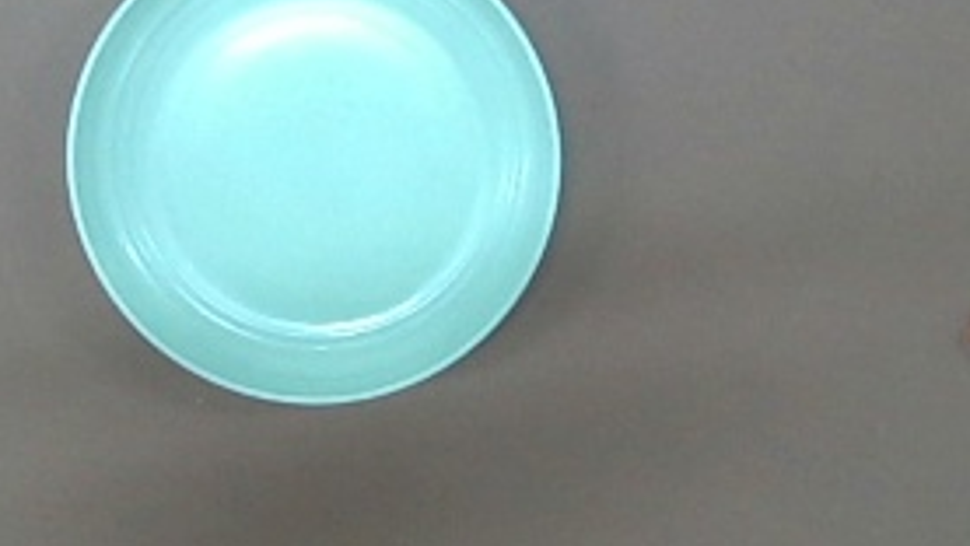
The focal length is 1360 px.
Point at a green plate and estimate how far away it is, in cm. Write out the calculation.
Position in the image: (309, 148)
Edges: (68, 161), (558, 161)
Size in the image = 558 - 68 = 490 px
True size ~ 19.7 cm
Depth = focal length * true size / size in the image = 1360 * 19.7 / 490 = 54.7 cm
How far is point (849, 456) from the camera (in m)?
0.585
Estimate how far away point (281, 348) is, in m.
0.562
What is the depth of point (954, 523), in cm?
58.9
